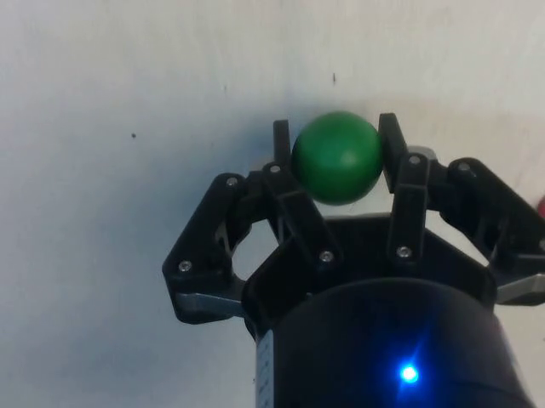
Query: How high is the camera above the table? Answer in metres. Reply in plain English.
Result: The camera is 0.263 meters above the table.
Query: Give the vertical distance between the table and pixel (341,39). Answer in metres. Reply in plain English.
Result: Measured up from the table, pixel (341,39) is at 0.000 meters.
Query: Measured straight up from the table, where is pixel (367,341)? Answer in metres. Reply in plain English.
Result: Pixel (367,341) is 0.191 meters above the table.
